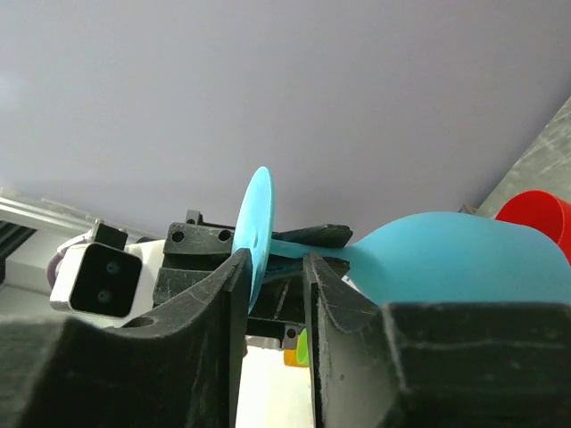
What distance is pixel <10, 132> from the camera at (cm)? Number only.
61.5
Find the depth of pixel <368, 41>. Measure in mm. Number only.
522
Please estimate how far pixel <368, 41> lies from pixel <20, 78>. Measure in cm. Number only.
55.5
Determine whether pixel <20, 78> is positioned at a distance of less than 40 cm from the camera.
no
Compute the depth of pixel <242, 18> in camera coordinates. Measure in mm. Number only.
510
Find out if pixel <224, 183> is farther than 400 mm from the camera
yes
